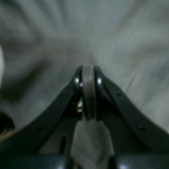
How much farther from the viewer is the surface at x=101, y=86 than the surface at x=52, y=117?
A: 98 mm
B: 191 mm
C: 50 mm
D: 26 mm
D

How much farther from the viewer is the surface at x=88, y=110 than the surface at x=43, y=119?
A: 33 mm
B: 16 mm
A

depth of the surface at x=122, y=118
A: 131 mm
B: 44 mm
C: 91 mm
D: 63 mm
D

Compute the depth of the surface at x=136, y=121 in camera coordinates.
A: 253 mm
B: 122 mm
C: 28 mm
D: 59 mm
D

